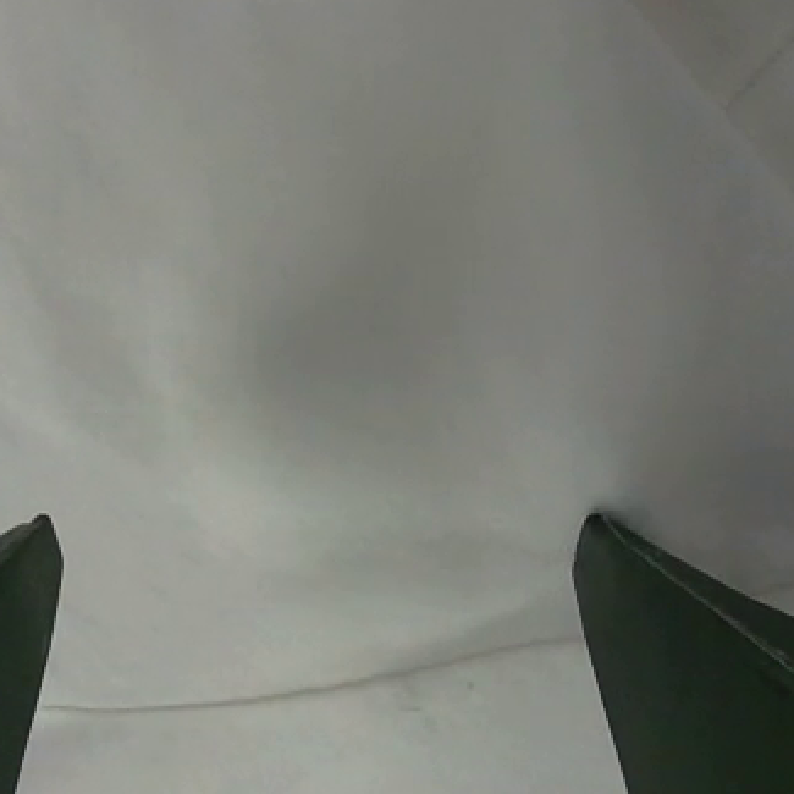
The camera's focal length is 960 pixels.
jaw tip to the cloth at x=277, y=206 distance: 0.053 meters.
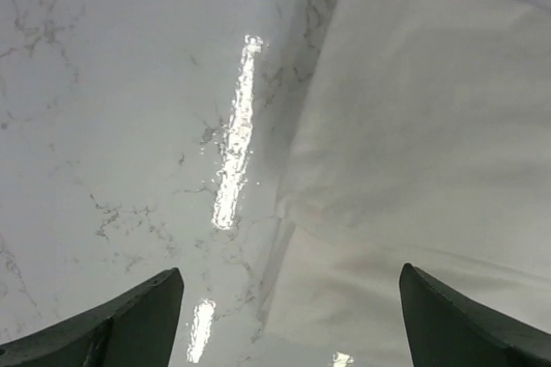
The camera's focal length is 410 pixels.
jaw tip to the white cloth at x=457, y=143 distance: 0.129 meters.
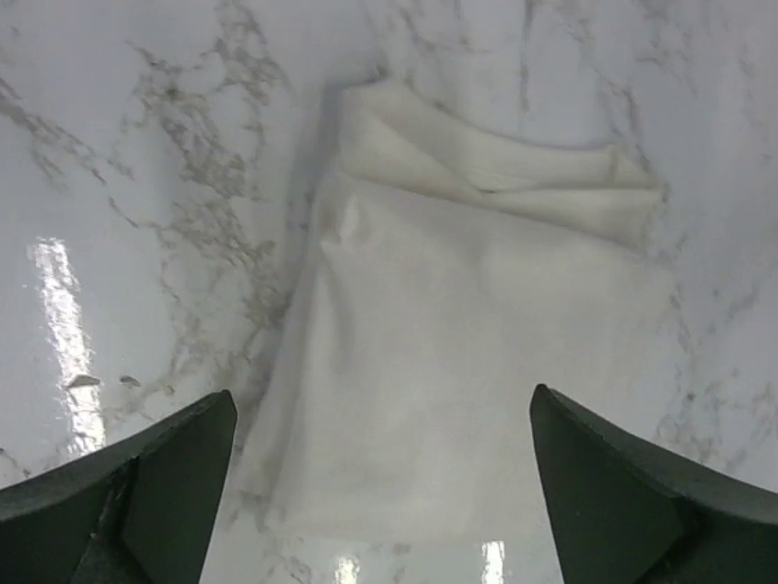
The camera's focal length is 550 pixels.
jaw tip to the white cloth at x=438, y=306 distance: 0.126 meters.
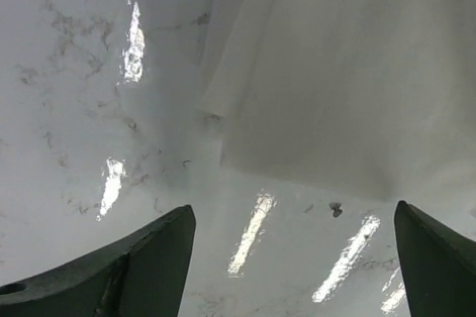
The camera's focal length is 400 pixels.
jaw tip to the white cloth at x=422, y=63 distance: 0.072 meters.
